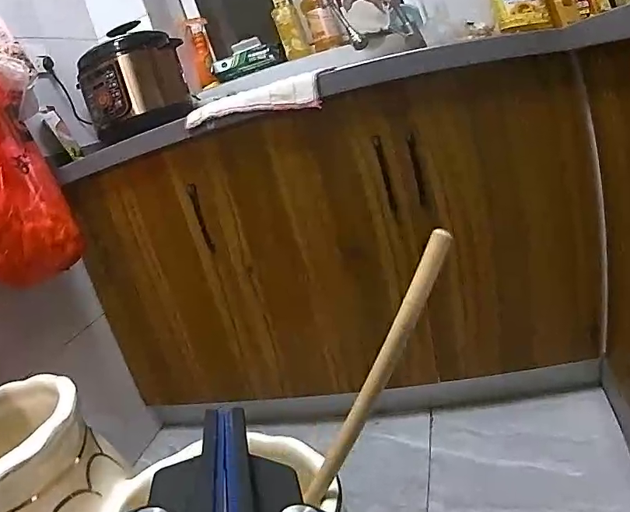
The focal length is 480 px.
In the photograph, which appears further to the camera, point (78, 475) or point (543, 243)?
point (543, 243)

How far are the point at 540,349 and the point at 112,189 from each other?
104.1cm

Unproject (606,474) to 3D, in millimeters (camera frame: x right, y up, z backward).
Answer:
(606, -396, -753)

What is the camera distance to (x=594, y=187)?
2.766ft

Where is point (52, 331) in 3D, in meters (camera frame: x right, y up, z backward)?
(-0.598, -0.166, -0.971)

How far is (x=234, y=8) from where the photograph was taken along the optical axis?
150.5cm

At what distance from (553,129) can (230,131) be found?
25.36 inches

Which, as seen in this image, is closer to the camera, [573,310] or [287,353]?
[573,310]

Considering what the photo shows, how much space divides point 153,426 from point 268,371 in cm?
42.7

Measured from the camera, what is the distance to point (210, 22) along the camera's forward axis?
5.033ft

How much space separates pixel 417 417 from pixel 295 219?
552 millimetres

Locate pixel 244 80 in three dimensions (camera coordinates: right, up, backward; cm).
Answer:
(-20.4, 56.2, -144.6)

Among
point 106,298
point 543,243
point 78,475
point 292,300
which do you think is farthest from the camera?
point 106,298

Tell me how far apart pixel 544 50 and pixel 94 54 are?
101.4 cm

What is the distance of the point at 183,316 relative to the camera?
1.116 m

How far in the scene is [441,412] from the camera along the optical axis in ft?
3.572

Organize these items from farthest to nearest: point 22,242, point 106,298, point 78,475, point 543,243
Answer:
1. point 106,298
2. point 543,243
3. point 22,242
4. point 78,475

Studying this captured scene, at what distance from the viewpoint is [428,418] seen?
3.541 feet

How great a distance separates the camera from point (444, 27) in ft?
3.887

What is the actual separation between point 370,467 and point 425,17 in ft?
3.950

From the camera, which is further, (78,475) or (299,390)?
(299,390)

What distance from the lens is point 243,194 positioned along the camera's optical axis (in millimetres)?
985

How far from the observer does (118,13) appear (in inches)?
50.93
